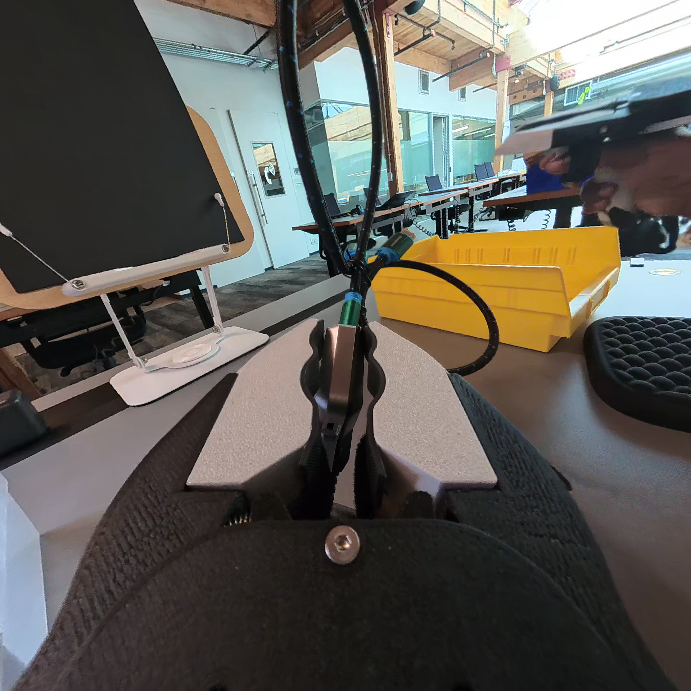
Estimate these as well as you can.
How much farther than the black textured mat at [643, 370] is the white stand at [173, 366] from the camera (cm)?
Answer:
The white stand at [173, 366] sits 21.7 centimeters further back.
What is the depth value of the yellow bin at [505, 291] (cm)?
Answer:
That's 31.9 centimeters.
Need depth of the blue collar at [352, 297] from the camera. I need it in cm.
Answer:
Around 13.2 centimeters.
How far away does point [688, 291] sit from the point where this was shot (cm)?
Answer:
Looks like 40.0 centimeters.
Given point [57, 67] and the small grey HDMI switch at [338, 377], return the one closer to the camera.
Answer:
Should be the small grey HDMI switch at [338, 377].
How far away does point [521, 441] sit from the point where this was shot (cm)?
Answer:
Maybe 7.2 centimeters.
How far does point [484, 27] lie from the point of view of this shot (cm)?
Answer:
491.4 centimeters or so.
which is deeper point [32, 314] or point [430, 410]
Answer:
The more distant is point [32, 314].
